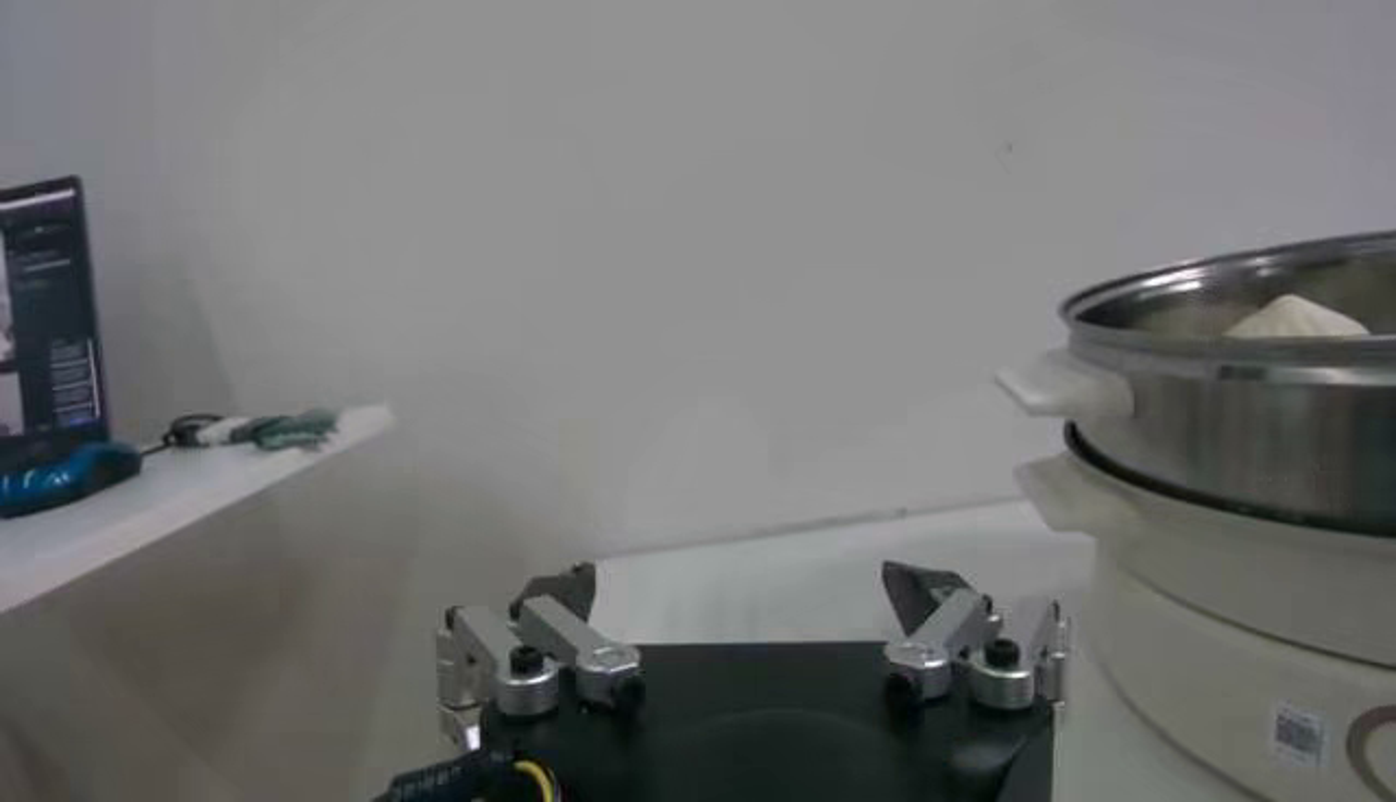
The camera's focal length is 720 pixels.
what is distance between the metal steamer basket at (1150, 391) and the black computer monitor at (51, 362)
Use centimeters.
About 83.6 centimeters
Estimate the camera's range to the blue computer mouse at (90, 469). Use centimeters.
About 45.6 centimeters
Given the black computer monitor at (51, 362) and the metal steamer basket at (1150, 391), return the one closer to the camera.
The metal steamer basket
